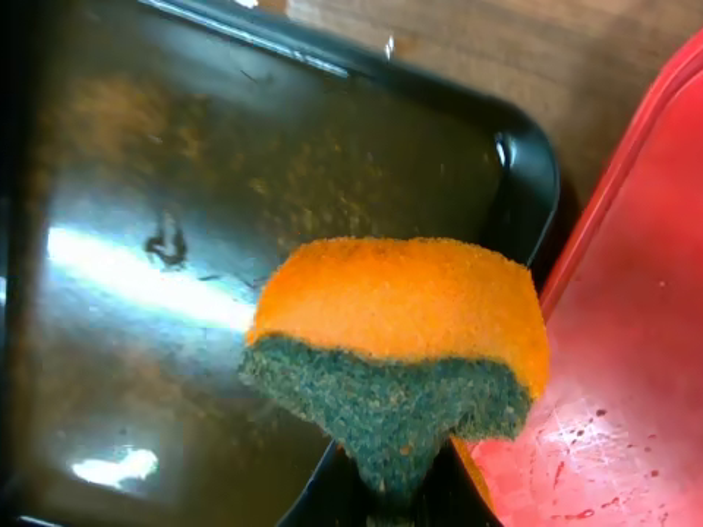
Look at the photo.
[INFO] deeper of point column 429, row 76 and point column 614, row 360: Point column 614, row 360
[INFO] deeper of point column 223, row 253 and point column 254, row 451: Point column 254, row 451
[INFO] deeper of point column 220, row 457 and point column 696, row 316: Point column 220, row 457
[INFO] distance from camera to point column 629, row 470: 7.9 inches
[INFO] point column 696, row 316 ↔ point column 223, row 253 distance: 7.3 inches
